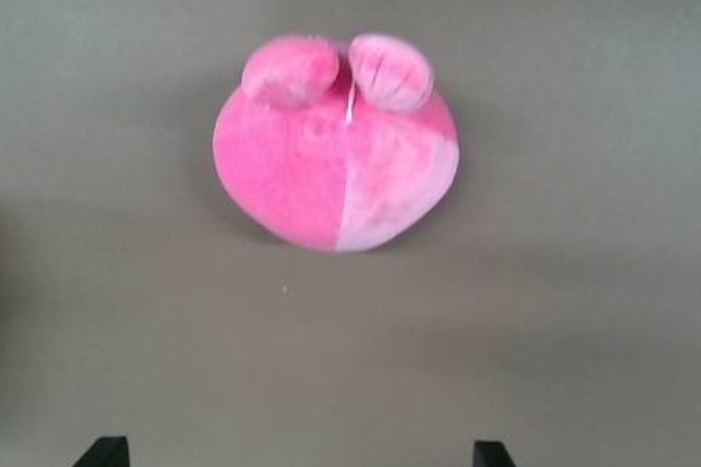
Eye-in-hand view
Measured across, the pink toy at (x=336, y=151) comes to 179 millimeters.
